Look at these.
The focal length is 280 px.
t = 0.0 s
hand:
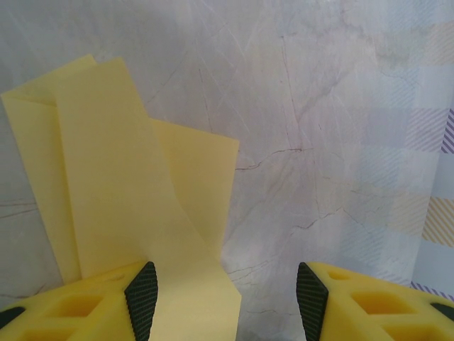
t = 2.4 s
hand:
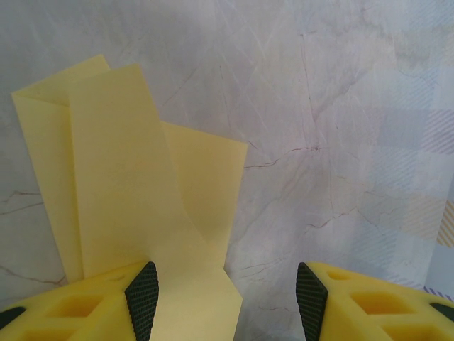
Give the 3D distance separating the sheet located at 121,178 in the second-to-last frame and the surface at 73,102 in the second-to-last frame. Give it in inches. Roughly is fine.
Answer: 1
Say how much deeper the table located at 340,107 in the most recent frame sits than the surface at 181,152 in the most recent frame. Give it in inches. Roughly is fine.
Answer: 3
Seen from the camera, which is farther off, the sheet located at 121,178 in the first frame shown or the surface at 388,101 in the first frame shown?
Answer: surface at 388,101 in the first frame shown
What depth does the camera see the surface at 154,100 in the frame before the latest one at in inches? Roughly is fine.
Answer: 3
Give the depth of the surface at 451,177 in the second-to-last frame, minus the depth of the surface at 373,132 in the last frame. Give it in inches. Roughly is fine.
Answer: 12
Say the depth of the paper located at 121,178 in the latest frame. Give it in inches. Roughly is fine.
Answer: 3
